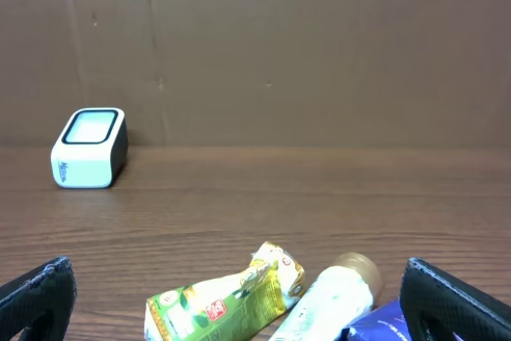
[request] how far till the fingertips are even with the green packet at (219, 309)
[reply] 0.108 meters
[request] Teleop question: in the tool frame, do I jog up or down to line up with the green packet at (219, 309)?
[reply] down
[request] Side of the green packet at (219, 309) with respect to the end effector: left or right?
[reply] left
